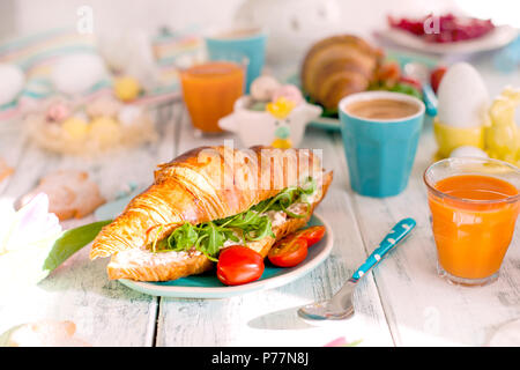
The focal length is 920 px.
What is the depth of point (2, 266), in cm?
69.4
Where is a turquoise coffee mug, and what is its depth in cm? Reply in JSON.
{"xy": [380, 146], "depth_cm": 80.5}
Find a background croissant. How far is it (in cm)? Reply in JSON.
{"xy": [339, 68], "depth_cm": 94.9}
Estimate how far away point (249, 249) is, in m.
0.70
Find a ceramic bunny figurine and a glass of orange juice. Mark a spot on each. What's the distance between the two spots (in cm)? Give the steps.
Ceramic bunny figurine: pixel (270, 123), depth ≈ 88.7 cm
Glass of orange juice: pixel (212, 91), depth ≈ 95.2 cm
Difference across the image ≈ 7.0 cm
Depth difference = 95.2 - 88.7 = 6.5 cm
Total distance = √(difference across the image² + depth difference²) = √(7.0² + 6.5²) = 9.6 cm
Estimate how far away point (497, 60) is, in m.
1.10
